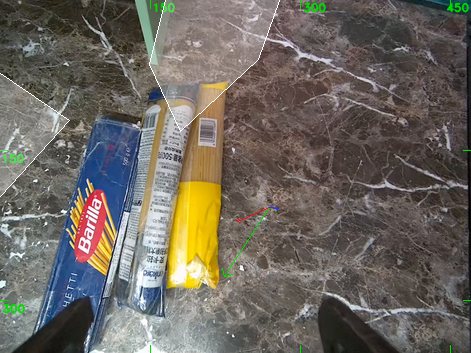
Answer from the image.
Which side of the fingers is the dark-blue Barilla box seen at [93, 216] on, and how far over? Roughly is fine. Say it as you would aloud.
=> thirteen centimetres left
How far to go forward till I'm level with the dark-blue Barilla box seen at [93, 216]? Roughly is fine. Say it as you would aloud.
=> seventeen centimetres
